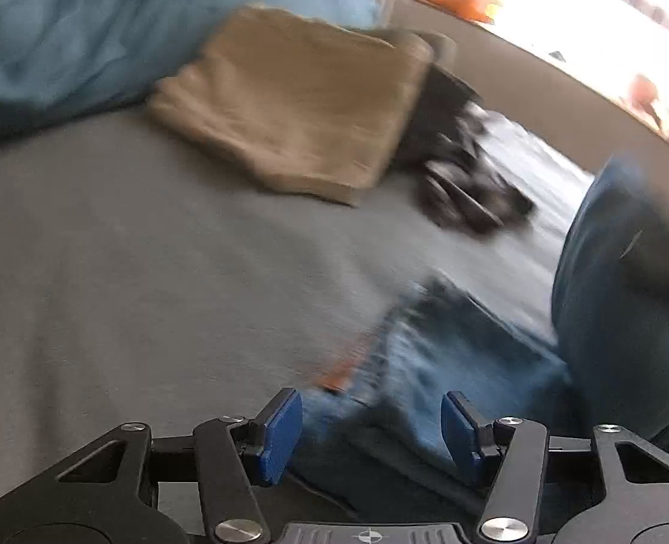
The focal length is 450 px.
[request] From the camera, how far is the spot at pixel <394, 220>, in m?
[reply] Roughly 0.403 m from the viewpoint.
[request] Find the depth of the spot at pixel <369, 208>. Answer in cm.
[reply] Close to 40.9 cm.
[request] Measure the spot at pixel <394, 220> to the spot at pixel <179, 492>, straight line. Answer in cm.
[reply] About 29.8 cm apart.
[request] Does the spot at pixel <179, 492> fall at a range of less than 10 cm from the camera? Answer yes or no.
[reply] No
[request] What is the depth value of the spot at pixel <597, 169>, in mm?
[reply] 1338 mm, roughly.
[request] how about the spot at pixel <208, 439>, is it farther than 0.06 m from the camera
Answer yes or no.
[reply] Yes
